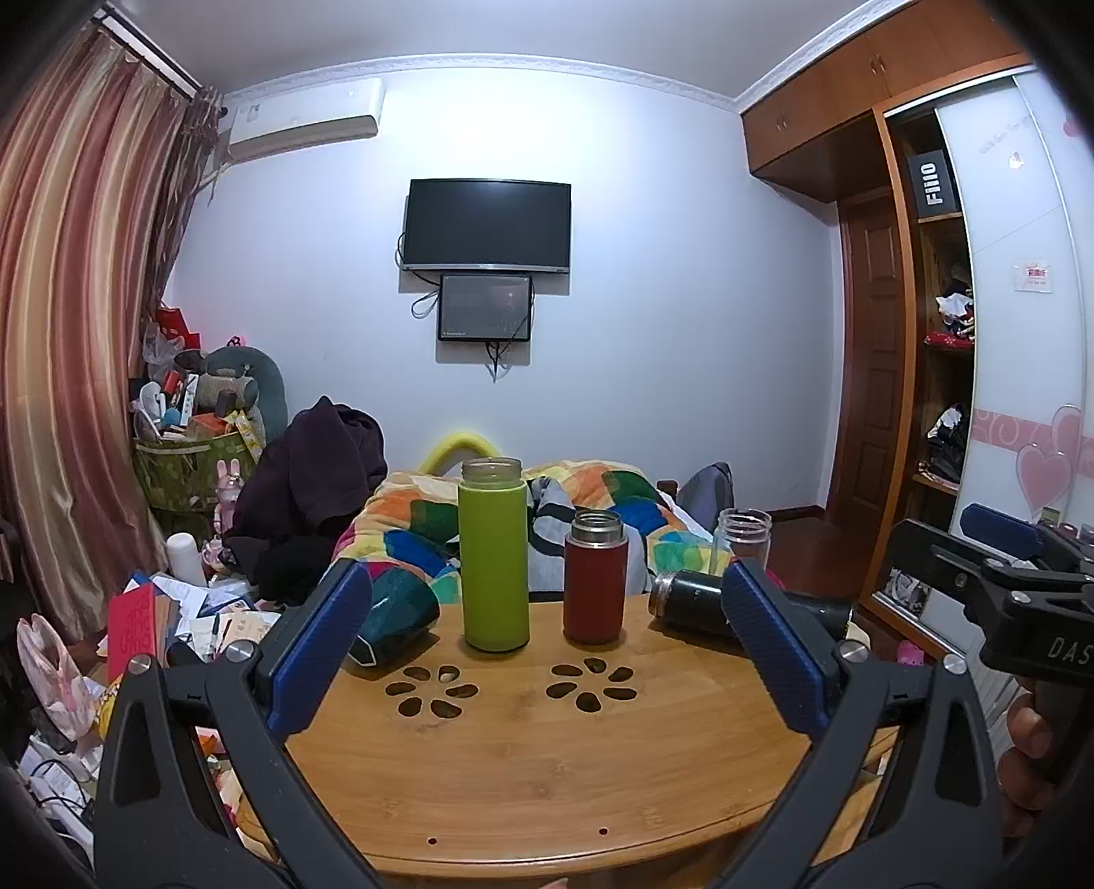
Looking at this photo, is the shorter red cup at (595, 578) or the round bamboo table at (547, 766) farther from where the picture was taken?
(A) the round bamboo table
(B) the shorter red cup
B

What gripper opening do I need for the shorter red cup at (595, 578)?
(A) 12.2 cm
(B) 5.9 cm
B

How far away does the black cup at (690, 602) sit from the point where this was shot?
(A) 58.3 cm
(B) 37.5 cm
B

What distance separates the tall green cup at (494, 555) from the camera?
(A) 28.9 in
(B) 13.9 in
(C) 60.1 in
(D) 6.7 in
B

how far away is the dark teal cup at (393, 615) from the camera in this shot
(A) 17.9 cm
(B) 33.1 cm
B

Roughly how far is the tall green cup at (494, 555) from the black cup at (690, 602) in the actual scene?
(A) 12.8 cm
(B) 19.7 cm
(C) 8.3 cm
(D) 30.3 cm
B

